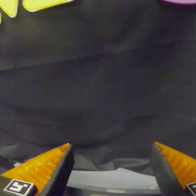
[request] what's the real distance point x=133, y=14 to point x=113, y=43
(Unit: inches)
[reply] Approximately 4.2 in.
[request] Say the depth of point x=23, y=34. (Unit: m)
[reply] Estimated at 0.399 m.
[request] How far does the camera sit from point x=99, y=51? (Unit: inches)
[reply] Approximately 16.8 in.
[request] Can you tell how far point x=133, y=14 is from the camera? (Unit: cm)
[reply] Estimated at 33.7 cm.
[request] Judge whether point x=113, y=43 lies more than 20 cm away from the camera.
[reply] Yes.
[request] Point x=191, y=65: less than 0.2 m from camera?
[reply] No.
